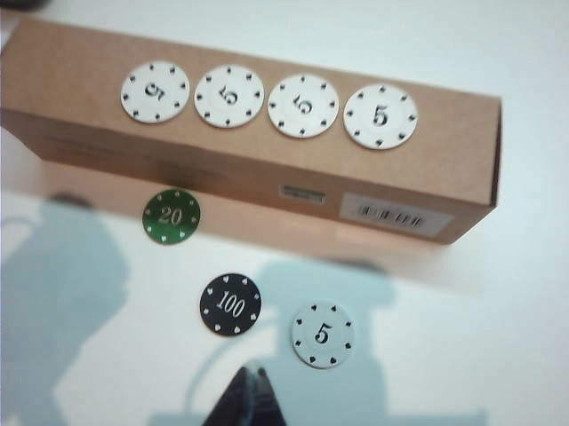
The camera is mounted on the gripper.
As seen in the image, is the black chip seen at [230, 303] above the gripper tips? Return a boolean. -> true
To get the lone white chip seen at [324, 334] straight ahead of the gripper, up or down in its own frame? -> down
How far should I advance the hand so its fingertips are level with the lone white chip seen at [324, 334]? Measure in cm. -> 10.9
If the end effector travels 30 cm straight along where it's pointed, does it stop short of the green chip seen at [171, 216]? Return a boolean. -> false
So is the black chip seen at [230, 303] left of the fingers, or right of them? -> left
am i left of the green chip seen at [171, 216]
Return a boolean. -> false
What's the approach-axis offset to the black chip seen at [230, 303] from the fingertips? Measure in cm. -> 12.3
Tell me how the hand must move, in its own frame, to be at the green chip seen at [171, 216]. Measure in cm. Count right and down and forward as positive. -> [-7.5, 6.4, 16.8]
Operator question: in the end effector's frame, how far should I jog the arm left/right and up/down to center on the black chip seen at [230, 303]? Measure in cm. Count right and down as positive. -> [-3.1, 10.0]
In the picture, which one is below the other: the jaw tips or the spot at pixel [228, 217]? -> the jaw tips
